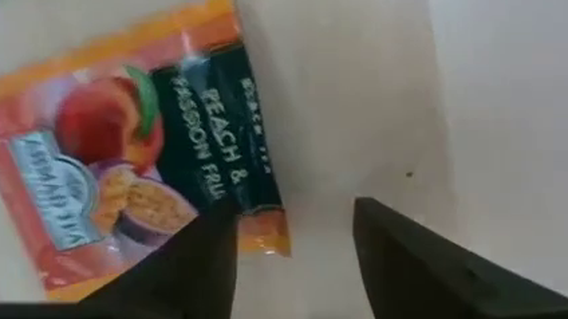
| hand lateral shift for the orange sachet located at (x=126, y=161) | Left by 4.5cm. |
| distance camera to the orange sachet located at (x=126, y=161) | 11.6cm. |
